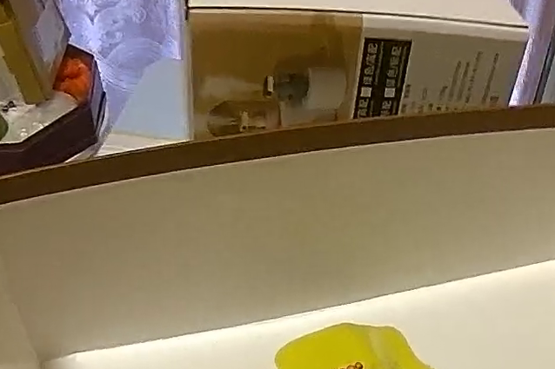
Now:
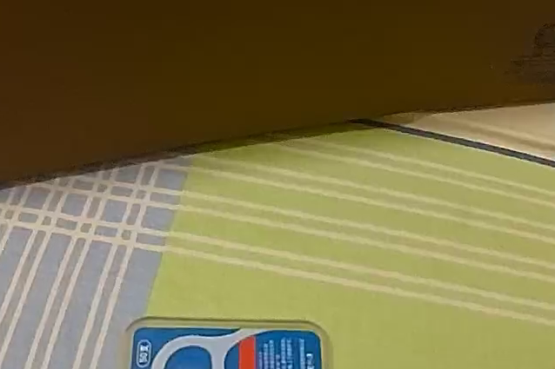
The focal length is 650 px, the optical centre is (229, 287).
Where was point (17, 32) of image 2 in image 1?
out of view
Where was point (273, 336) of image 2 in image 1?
out of view
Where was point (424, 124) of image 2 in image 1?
out of view
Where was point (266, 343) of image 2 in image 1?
out of view
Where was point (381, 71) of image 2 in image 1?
out of view
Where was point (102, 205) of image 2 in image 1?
out of view
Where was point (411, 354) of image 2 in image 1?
out of view
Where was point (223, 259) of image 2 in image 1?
out of view
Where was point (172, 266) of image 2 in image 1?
out of view
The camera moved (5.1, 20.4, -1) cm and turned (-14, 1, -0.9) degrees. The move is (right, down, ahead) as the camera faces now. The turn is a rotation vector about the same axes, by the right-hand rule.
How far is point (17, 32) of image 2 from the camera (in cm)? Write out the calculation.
Same point in image 1: out of view, so can't triangulate
Depth by eye ~ 16.5 cm
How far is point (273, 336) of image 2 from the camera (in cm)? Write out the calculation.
Same point in image 1: out of view, so can't triangulate
Depth by eye ~ 16.0 cm
